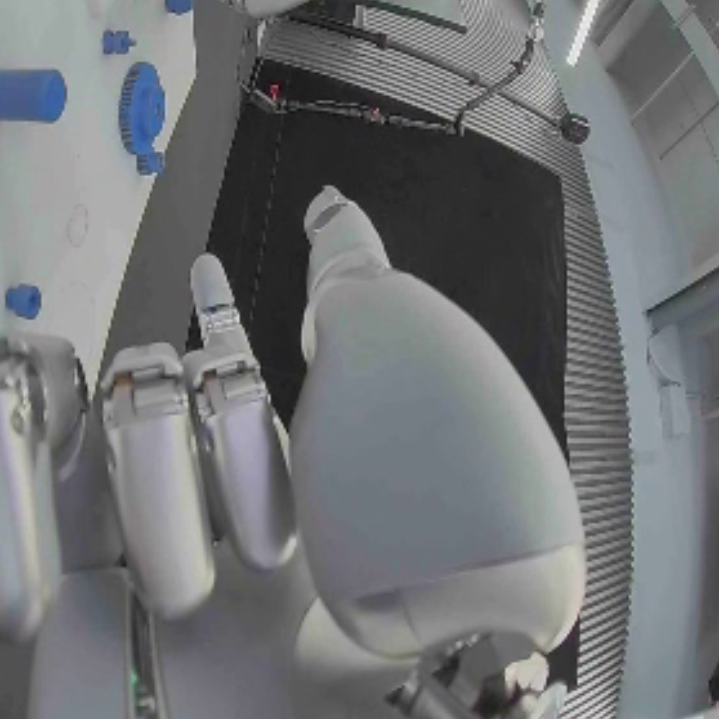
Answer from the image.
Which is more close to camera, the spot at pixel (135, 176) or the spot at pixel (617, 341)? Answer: spot at pixel (135, 176)
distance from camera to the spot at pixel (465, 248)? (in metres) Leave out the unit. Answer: 1.10
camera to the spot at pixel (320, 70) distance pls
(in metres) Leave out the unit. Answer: 0.96
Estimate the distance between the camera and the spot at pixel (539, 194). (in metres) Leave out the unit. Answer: 1.27
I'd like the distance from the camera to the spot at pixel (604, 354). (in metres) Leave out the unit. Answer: 1.35
